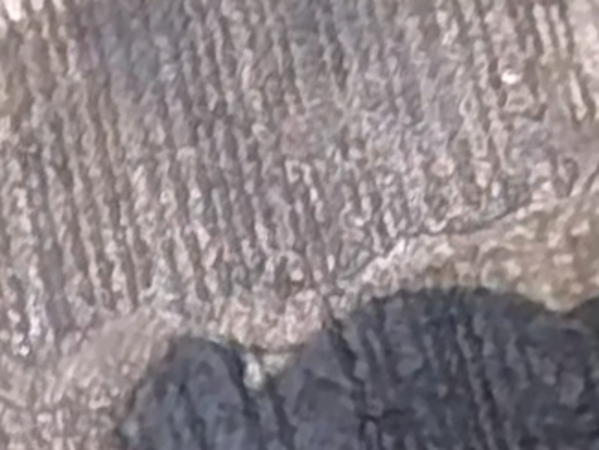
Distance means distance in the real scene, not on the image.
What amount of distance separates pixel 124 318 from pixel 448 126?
22.3cm

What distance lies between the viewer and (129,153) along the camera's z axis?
773mm

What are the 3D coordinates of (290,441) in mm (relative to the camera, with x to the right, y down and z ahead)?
(-5, 122, 732)

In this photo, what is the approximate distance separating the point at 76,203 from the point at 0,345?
0.306 ft

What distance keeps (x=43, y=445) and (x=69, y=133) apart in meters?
0.184

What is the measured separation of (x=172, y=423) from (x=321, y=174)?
0.168 m

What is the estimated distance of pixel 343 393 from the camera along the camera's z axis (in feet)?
2.415

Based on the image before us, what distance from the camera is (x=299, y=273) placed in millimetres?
752

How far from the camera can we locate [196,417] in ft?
2.427

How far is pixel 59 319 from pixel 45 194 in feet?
0.251

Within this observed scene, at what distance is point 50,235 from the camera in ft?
2.519

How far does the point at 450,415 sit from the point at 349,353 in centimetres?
6.7

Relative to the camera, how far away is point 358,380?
738 mm

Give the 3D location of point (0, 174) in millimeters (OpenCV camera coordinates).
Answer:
(-180, -31, 777)

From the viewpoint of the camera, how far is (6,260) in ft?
2.512

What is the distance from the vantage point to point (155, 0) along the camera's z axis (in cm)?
79.1

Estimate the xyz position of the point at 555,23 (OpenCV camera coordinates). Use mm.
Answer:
(158, -124, 780)

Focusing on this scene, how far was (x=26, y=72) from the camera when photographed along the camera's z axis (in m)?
0.785
